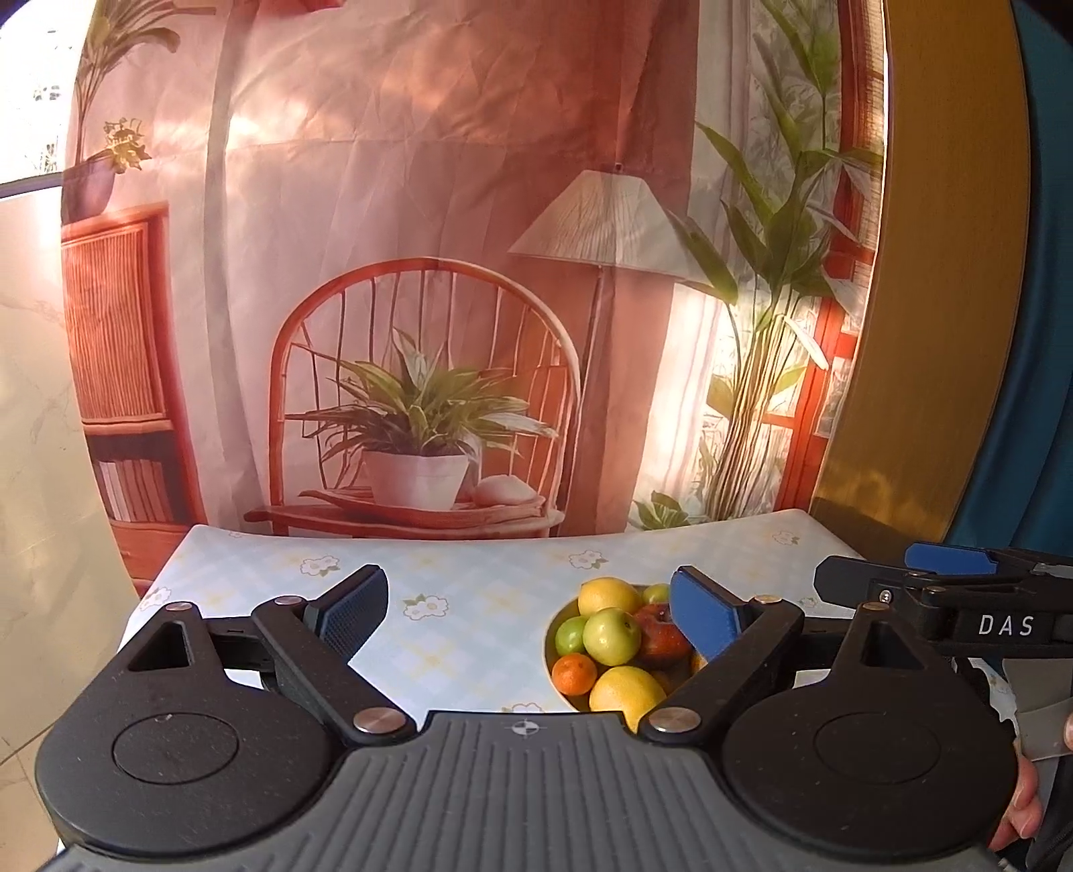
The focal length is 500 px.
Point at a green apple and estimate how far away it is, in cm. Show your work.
Location: (612, 634)
Opposite edges: (591, 657), (632, 616)
Size in pixels = √((632 - 591)² + (657 - 616)²) = 58 px
Physical size ≈ 4.4 cm
Distance = focal length · physical size / size in pixels = 500 · 4.4 / 58 = 37.9 cm
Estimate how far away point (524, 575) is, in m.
0.540
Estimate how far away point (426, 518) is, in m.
0.679
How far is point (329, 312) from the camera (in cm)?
54.7
